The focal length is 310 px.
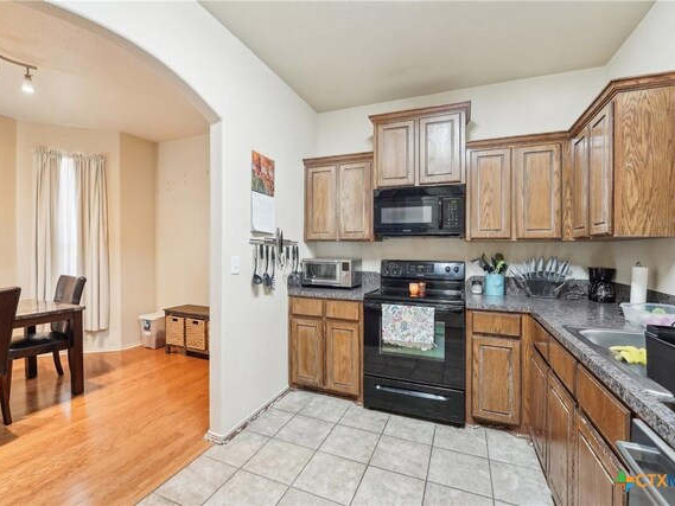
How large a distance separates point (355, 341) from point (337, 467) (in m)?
0.92

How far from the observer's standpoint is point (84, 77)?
8.81 ft

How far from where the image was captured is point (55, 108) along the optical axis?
10.8 feet

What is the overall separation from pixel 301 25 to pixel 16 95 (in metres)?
3.07

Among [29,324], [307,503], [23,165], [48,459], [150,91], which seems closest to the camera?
[307,503]

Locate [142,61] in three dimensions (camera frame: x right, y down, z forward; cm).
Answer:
(-106, -104, 168)

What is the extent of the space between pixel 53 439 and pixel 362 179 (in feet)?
9.82

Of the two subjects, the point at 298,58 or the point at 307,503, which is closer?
the point at 307,503

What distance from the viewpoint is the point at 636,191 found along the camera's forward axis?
1566mm

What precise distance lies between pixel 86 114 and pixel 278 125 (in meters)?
2.45

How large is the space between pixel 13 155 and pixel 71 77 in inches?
67.8

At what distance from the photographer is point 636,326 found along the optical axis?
1557 millimetres

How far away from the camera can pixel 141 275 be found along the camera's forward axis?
4.23 m

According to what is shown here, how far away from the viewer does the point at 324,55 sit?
2.39 m

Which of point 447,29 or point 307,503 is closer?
point 307,503

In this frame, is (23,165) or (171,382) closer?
(171,382)

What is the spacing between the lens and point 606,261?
7.98 ft

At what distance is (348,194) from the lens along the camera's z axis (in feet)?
9.67

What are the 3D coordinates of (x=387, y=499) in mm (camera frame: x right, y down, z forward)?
(255, 1269, 1596)

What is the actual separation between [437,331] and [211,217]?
1.79 meters

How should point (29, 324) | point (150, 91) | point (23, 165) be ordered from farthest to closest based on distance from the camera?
point (23, 165) → point (150, 91) → point (29, 324)

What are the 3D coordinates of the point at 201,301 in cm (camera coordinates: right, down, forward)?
(-184, 65, 416)

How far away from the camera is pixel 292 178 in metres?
2.90
